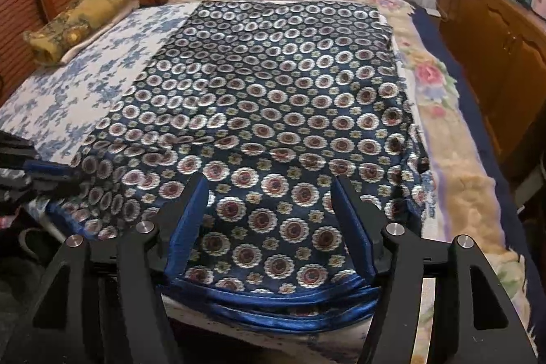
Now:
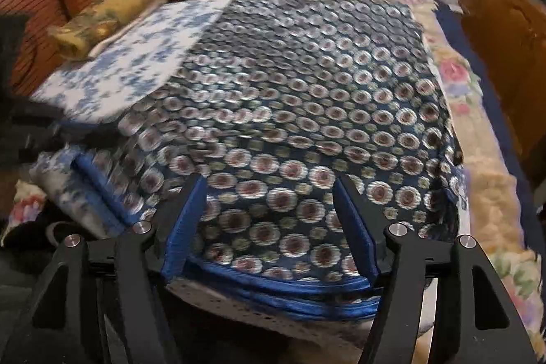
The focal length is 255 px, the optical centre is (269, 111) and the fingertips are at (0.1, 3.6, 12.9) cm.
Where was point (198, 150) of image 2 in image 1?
[152, 153]
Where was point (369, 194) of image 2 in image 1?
[324, 203]
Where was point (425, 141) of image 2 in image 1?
[387, 147]
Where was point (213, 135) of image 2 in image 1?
[168, 140]
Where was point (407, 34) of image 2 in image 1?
[373, 36]
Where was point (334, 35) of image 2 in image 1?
[297, 39]
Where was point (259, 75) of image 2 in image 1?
[217, 81]
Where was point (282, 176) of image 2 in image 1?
[232, 184]
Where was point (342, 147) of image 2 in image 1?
[296, 153]
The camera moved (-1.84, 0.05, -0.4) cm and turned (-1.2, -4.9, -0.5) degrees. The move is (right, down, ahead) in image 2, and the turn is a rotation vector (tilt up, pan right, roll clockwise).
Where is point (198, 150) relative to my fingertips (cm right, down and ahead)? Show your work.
Same point in image 1: (152, 153)
Lens distortion: too large to triangulate
Depth by eye ≈ 18.1 cm
Right of the camera ≈ -5.2 cm
Down from the camera ≈ 2.9 cm
Offset = (right, down, depth) − fingertips = (-5.2, 2.9, 18.1) − (0.1, 3.6, 12.9) = (-5.3, -0.7, 5.2) cm
If I closed now, would that point be between the fingertips? no
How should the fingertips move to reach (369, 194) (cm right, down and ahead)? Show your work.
Same point in image 1: (324, 203)
Lens distortion: too large to triangulate
Depth by eye ≈ 14.6 cm
Right of the camera ≈ 6.3 cm
Down from the camera ≈ 5.2 cm
Offset = (right, down, depth) − fingertips = (6.3, 5.2, 14.6) − (0.1, 3.6, 12.9) = (6.2, 1.6, 1.7) cm
If I closed now, would that point be between the fingertips? no
